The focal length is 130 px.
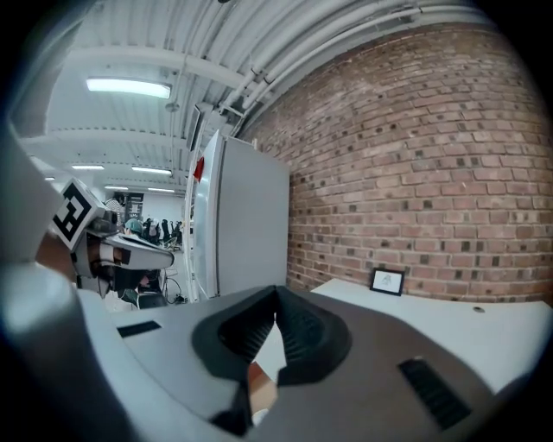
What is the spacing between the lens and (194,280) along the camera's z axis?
84.5 cm

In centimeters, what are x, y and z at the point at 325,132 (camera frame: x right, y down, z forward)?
(33.0, -62.3, 79.1)

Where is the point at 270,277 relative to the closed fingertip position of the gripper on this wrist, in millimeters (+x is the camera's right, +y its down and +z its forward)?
(-49, 323, 715)

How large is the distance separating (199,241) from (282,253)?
1.772ft

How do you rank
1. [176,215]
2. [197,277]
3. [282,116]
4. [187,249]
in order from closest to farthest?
[197,277], [187,249], [282,116], [176,215]

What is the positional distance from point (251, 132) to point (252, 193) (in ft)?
4.984

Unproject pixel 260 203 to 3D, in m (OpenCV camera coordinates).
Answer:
(-0.107, -0.104, 0.769)

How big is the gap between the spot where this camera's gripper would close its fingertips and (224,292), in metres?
0.648

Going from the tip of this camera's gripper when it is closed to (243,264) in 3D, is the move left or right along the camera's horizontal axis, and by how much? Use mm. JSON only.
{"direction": "left", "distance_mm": 187}

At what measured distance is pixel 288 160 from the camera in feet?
3.509

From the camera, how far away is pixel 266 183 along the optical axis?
0.801 metres

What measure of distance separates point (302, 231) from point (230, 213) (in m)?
0.515

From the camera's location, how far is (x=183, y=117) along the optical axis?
1.744 metres

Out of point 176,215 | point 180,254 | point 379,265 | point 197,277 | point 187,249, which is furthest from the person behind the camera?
point 176,215

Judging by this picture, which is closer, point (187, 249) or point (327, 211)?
point (327, 211)

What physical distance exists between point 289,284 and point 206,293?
631 mm

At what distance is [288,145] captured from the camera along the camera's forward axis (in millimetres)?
1081

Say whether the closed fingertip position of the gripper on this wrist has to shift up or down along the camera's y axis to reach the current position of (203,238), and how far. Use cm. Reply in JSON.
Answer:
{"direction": "down", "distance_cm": 3.7}

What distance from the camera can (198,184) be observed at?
796mm

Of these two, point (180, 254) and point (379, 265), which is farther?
point (180, 254)

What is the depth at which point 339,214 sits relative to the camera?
2.357 ft

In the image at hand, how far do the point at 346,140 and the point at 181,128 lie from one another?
122.90 inches

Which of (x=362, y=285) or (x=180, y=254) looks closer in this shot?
(x=362, y=285)

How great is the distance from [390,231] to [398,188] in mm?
211

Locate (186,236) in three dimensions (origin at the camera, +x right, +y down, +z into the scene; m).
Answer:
(-0.750, 0.133, 0.931)

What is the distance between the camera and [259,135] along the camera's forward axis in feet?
4.905

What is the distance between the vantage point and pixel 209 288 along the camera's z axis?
1.816ft
